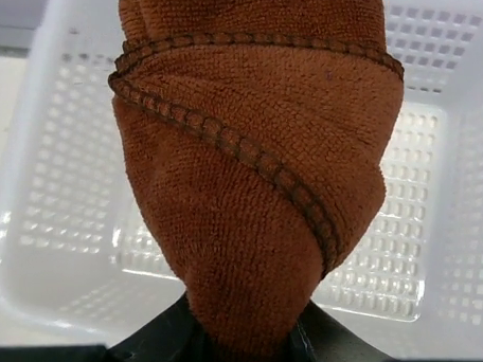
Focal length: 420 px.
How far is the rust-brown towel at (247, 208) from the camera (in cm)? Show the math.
Physical span ≈ 5.6 cm
Edge pixels: (141, 208), (378, 208)
Apparent span = 378 − 141 = 237 px
Depth = focal length × physical span / apparent span = 420 × 5.6 / 237 = 9.9 cm
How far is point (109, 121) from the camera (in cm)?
34.6
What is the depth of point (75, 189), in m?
0.32
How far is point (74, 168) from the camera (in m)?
0.32
